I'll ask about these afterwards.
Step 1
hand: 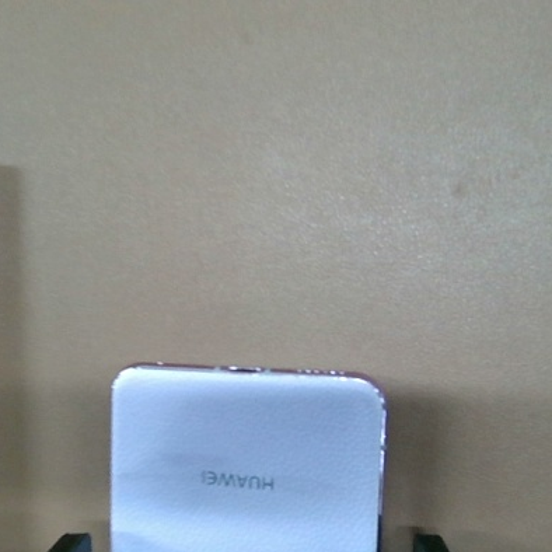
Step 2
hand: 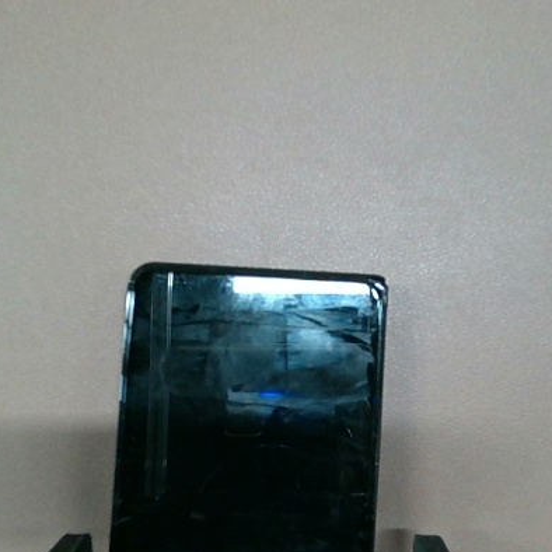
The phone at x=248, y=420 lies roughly 49 mm from the fingertips.
